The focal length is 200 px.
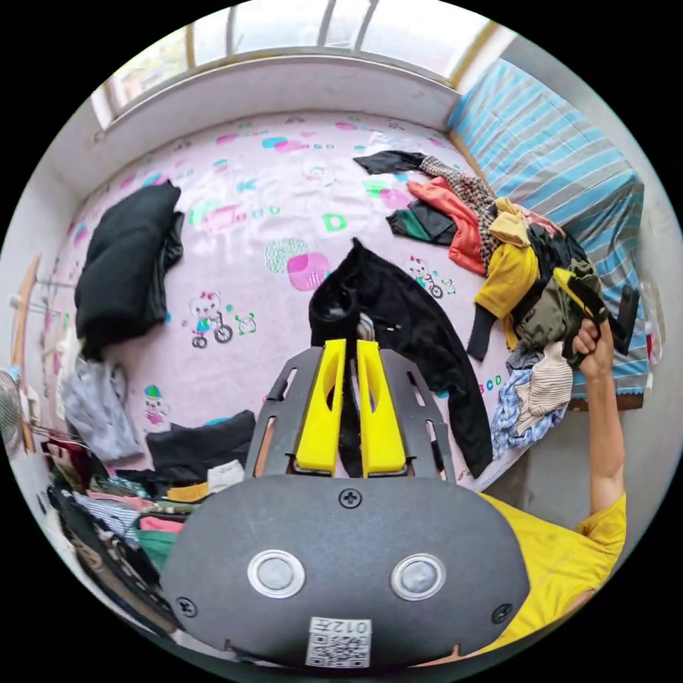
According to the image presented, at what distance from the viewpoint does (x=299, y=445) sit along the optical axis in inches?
2.63

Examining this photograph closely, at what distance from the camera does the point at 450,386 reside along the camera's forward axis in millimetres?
526

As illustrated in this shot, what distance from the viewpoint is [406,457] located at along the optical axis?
0.206 ft

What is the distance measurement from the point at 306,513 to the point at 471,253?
2.760ft

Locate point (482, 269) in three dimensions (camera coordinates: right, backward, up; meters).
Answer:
(0.529, -0.625, 0.296)

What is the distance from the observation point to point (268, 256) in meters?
0.498

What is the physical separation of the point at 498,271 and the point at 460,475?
67.5 centimetres

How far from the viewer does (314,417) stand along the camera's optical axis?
7.6cm

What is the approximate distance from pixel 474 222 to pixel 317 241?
0.586 metres

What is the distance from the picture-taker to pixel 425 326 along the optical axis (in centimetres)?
52.9

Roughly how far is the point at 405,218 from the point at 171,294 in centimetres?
77.4

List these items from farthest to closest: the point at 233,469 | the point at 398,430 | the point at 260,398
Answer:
the point at 260,398 > the point at 233,469 > the point at 398,430

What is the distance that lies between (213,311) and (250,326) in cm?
11.3

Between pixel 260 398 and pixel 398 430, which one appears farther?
pixel 260 398

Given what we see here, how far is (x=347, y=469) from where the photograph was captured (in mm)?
430

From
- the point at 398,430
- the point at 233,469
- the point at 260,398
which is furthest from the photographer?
the point at 260,398

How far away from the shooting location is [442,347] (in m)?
0.534

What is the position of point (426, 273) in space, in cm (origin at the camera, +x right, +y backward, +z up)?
(26.7, -58.6, 23.7)

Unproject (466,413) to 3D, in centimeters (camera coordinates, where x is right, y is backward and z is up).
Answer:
(37.5, -52.6, -19.8)

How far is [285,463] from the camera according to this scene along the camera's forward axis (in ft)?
0.197

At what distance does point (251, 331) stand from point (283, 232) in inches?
12.06

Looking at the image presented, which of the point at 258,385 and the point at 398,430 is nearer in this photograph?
the point at 398,430

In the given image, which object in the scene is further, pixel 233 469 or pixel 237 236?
pixel 237 236
